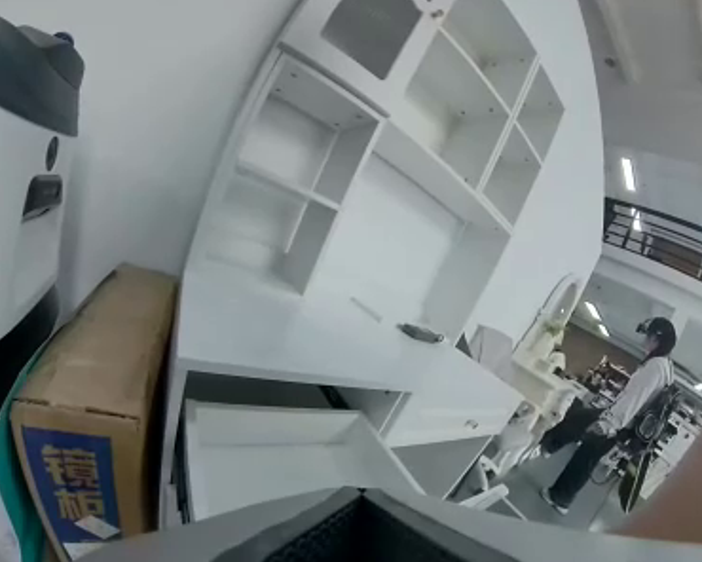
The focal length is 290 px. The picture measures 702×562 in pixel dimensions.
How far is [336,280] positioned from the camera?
3.478 ft

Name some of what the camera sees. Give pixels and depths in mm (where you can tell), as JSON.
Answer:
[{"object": "person", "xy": [636, 399]}, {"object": "drawer", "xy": [268, 456], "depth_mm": 434}]

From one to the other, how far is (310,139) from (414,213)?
0.49m

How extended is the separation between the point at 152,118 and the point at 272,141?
33.0 centimetres

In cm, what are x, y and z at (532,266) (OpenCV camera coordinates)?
(116.2, -13.2, 168.0)

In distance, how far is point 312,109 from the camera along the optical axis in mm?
786

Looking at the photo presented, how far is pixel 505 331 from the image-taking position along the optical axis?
180.2 centimetres

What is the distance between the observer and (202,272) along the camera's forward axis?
61.7 cm

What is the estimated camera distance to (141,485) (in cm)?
26.5

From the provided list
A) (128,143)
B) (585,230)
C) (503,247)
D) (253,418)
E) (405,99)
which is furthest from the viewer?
(585,230)

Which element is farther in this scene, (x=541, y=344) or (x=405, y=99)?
(x=541, y=344)

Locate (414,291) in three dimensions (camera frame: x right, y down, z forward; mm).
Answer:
(284, 42, 1266)

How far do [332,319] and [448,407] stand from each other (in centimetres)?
35.0

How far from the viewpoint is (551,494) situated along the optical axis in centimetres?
151.7

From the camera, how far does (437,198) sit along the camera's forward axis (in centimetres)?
114.9

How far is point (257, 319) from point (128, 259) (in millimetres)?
538

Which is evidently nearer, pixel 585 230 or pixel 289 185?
pixel 289 185

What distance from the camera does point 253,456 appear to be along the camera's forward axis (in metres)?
0.42
